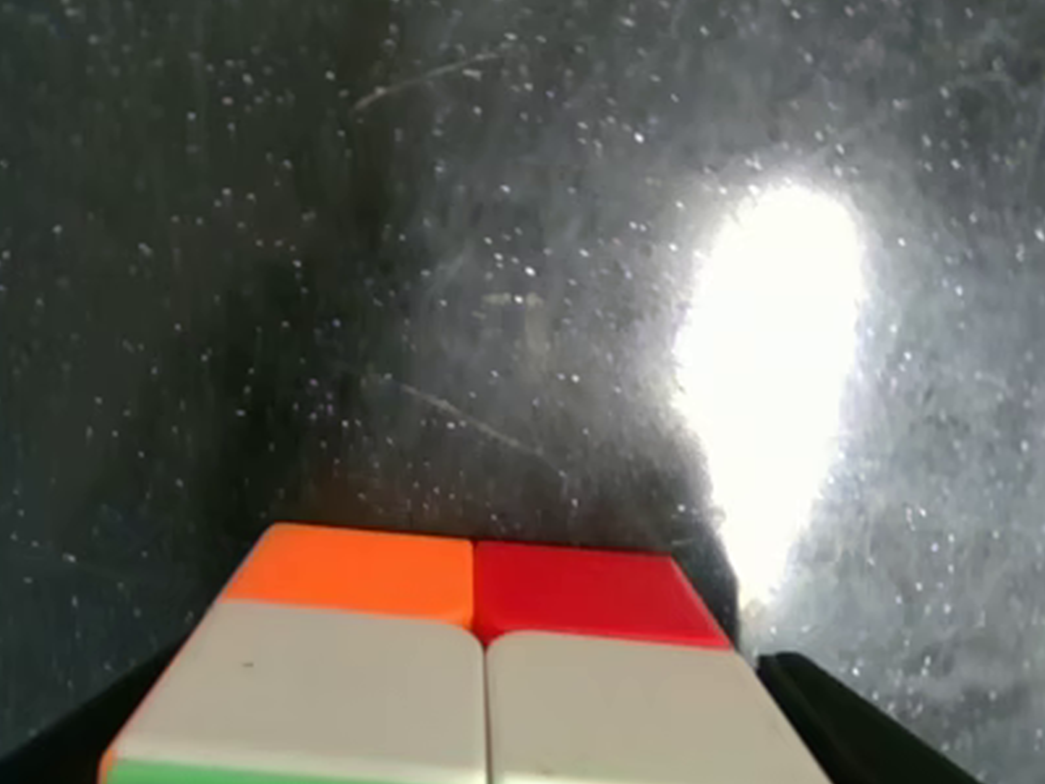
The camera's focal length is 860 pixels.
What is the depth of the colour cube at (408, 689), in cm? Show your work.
True size ~ 5.4 cm
Endpoints: (155, 689), (761, 689)
Size in the image = 761 - 155 = 606 px
Depth = focal length * true size / size in the image = 860 * 5.4 / 606 = 7.7 cm
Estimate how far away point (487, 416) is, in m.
0.109
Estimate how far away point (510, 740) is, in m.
0.068
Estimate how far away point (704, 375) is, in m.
0.109
